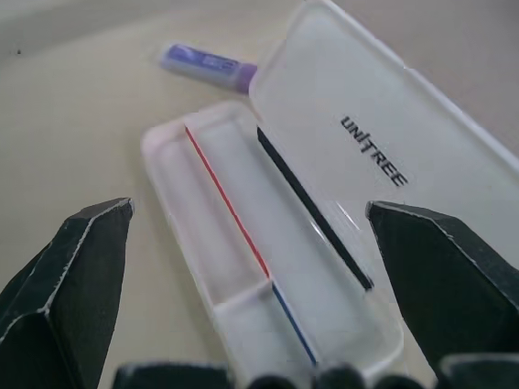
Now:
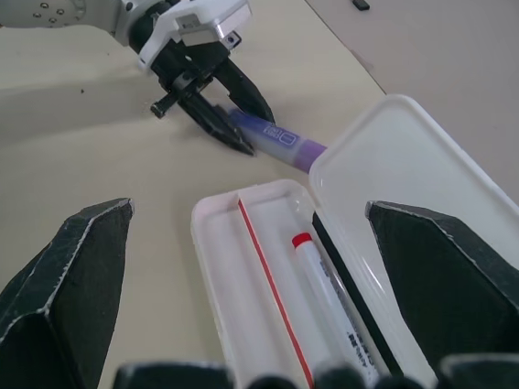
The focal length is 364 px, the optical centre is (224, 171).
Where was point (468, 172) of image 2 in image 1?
[384, 57]
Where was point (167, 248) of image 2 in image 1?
[121, 183]
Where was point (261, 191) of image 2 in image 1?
[207, 118]
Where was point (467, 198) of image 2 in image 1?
[385, 81]
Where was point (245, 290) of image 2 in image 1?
[201, 208]
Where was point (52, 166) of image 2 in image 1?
out of view
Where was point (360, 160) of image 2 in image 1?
[292, 69]
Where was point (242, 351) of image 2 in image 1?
[203, 260]
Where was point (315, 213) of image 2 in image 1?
[258, 128]
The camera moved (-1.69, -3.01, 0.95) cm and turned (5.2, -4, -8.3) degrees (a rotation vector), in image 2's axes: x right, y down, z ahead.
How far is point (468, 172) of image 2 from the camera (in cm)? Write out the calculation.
Same point in image 1: (384, 57)
Lens distortion: small
Without the rotation = (384, 57) rotated by (-5.2, 4, 8.3) degrees = (424, 115)
Disparity in y = 115 − 172 = -57 px
Pixels from centre = 115 − 171 = -56 px
Depth = (focal length × move down − pixels from centre × move ahead) ÷ disparity = (364 × (-3.01) − (-56) × 0.95) ÷ (-57) = (-1095.64 − (-53.2)) ÷ (-57) = -1042.44 ÷ (-57) = 18.3 cm
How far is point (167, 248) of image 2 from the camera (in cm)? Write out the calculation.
Same point in image 1: (121, 183)
Lens distortion: small
Without the rotation = (121, 183) rotated by (-5.2, 4, 8.3) degrees = (144, 203)
Disparity in y = 203 − 248 = -45 px
Pixels from centre = 203 − 171 = 32 px
Depth = (focal length × move down − pixels from centre × move ahead) ÷ disparity = (364 × (-3.01) − 32 × 0.95) ÷ (-45) = (-1095.64 − 30.4) ÷ (-45) = -1126.04 ÷ (-45) = 25.0 cm
